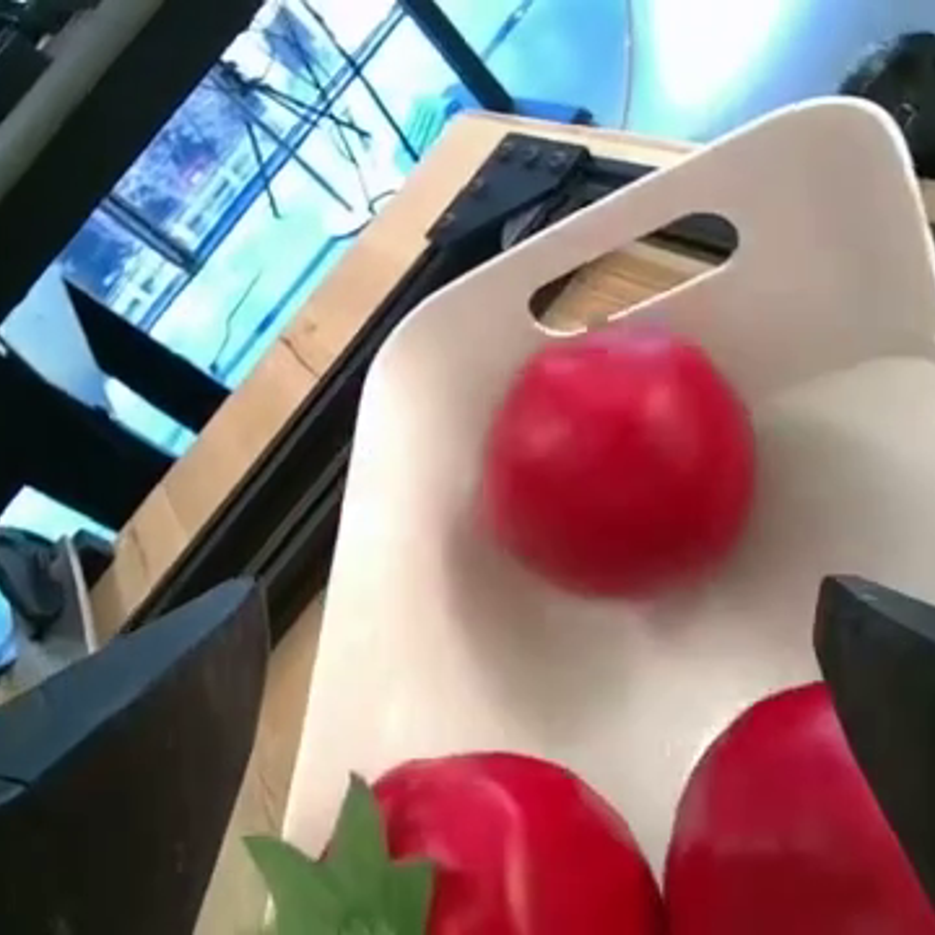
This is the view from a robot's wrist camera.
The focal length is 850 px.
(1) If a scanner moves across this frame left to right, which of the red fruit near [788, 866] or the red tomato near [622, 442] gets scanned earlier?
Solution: the red tomato
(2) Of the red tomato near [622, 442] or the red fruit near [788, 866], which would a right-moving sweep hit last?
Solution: the red fruit
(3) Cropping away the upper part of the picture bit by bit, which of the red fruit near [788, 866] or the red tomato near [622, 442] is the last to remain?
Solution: the red fruit
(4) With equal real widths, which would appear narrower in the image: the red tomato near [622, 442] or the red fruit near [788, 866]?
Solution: the red tomato
